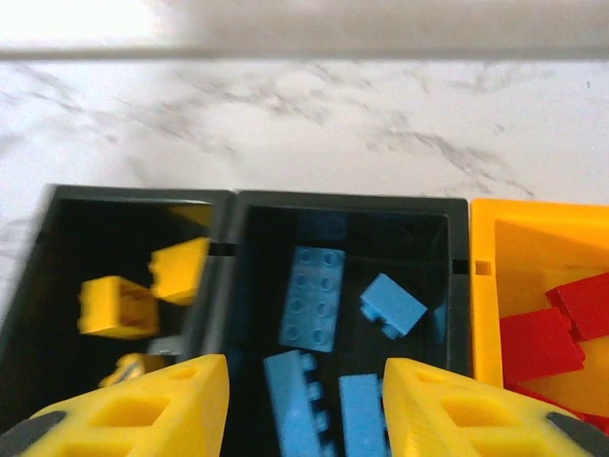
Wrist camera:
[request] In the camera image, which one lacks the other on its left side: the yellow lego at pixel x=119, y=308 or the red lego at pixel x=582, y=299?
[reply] the yellow lego
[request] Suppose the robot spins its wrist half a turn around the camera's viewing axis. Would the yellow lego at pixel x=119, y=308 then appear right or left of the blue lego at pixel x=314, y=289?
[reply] right
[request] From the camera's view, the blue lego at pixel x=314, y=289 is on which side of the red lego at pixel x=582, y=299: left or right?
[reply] left
